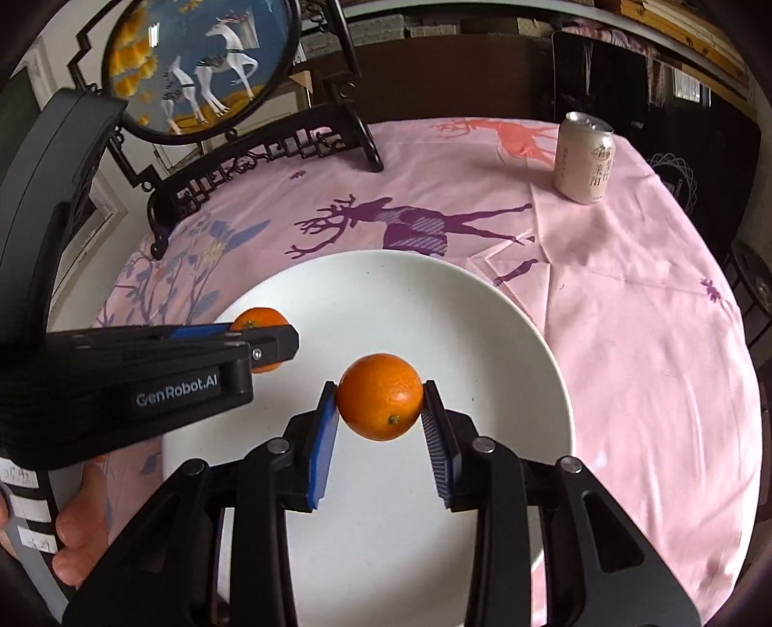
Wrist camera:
Question: Depth to the drink can at pixel (585, 138), please. Use cm. Answer in JSON.
Answer: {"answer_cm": 19.6}

Question: The orange at pixel (379, 395): how wide, in cm? Answer in JSON.
Answer: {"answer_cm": 3.1}

Question: How long would a straight line from the drink can at pixel (585, 138) to the orange at pixel (379, 395) be, in cm? Answer in JSON.
Answer: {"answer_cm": 29.4}

